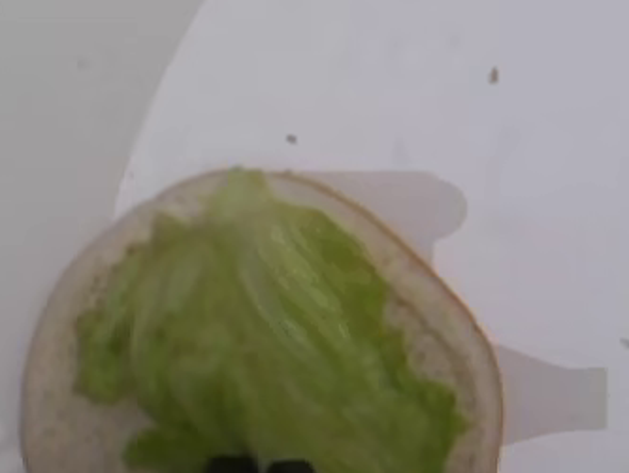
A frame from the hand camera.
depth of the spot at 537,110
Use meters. Approximately 0.179 m.
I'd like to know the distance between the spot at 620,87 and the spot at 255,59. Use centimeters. Around 6.9 cm.
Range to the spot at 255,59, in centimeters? Depth: 18.2 cm.
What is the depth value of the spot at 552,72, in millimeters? 179 mm, roughly.
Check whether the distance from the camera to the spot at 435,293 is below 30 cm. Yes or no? yes
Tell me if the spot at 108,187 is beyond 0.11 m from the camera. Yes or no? yes
